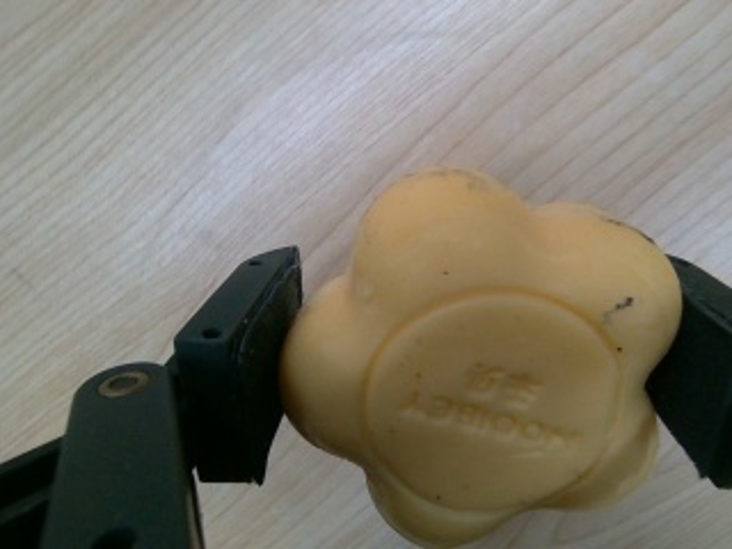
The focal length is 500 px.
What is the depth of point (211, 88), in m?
0.133
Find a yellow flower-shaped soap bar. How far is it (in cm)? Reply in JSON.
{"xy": [474, 348], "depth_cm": 6.1}
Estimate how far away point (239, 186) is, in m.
0.138
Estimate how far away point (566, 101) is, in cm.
13.4
